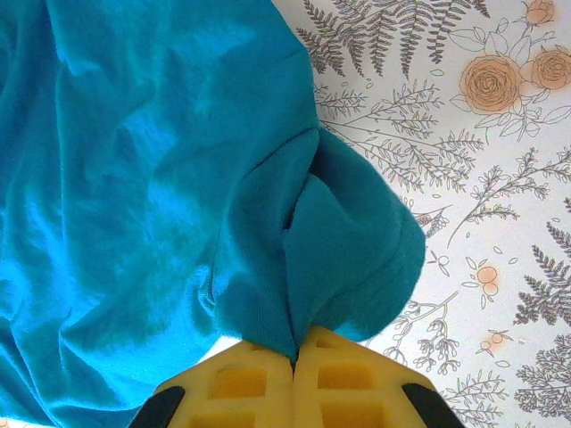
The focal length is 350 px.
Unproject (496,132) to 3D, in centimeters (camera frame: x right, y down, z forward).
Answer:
(14.1, -5.5, 23.3)

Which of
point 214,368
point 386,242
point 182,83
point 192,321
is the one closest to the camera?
point 214,368

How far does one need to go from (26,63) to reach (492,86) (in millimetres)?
315

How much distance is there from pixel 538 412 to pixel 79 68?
382 millimetres

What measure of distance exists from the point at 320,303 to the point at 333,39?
0.21m

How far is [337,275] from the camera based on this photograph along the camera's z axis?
101mm

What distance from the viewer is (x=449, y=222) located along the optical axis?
0.23 m

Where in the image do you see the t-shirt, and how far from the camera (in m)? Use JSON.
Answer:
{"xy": [134, 178], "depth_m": 0.225}

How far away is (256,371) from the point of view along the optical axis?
70 millimetres

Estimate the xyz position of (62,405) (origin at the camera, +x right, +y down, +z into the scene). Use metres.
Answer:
(-0.152, 0.129, 0.232)

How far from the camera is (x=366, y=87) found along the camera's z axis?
0.24 meters

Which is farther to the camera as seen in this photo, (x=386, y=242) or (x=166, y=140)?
(x=166, y=140)

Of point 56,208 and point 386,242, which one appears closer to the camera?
point 386,242

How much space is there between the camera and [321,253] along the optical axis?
0.10 metres

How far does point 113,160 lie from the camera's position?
225 millimetres

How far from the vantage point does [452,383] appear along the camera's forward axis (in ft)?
0.77

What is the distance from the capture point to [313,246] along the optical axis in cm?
10.0

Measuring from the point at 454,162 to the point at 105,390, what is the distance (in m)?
0.28
